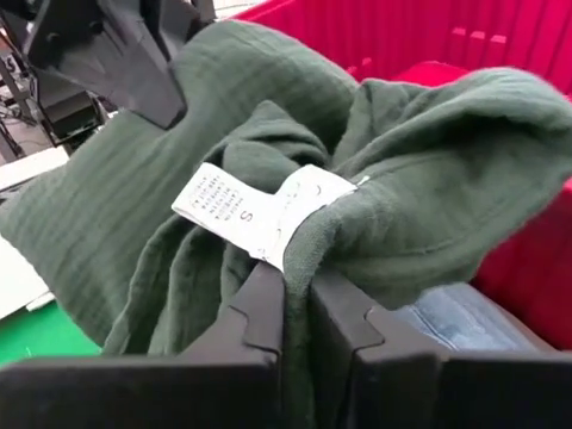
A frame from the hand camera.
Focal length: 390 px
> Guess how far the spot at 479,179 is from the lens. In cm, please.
11.9
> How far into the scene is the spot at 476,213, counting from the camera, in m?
0.117
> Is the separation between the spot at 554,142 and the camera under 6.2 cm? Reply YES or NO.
NO
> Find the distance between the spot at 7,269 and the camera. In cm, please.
46.4
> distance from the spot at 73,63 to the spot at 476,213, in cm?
17.5
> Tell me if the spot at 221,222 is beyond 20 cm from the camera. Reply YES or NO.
NO
